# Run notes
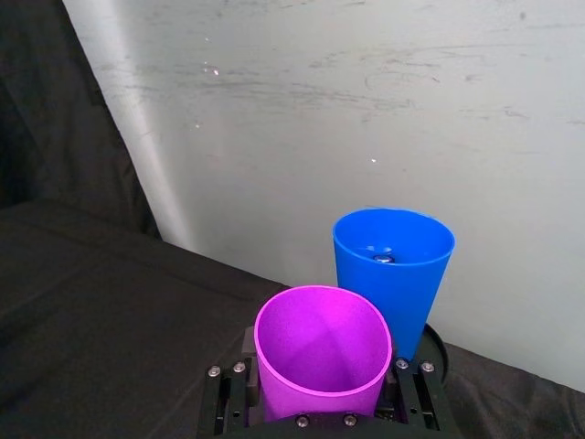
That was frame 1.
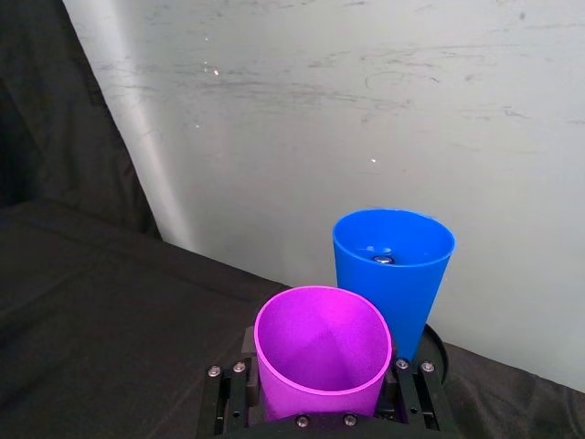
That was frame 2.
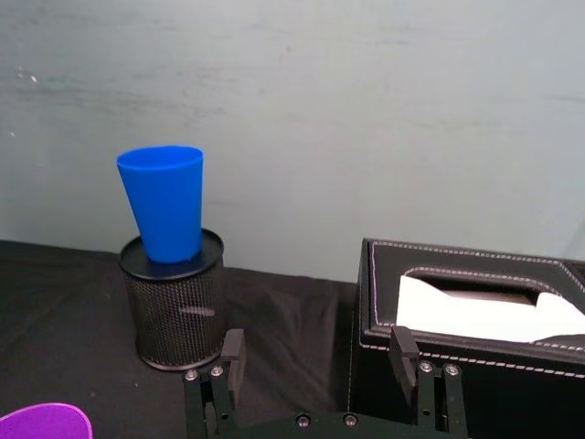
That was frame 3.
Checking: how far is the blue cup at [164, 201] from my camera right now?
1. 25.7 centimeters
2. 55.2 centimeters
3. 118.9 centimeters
1.

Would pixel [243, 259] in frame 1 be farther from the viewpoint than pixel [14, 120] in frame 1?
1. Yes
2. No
1.

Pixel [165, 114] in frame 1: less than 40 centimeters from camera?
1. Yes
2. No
2.

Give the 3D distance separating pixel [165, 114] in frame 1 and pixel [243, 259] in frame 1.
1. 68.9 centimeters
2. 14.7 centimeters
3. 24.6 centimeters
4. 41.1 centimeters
4.

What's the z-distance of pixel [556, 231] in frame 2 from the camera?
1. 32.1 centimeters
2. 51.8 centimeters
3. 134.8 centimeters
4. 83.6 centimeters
2.

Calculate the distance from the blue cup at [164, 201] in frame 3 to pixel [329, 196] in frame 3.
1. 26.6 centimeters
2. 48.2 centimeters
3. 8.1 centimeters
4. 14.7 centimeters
2.

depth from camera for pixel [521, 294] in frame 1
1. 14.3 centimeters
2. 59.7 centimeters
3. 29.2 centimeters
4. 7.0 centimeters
2.

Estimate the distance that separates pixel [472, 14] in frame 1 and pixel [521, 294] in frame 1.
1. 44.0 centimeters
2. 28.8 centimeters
1.

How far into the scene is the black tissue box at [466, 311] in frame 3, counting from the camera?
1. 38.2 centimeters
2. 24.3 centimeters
2.

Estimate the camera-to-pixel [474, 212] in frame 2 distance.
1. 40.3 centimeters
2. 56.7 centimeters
2.

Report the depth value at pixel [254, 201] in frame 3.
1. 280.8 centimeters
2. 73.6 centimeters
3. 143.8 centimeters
2.

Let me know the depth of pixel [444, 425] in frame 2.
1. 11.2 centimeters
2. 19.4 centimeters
1.

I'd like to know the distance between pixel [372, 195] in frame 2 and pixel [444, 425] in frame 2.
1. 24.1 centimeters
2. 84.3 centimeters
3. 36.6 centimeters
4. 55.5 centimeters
4.

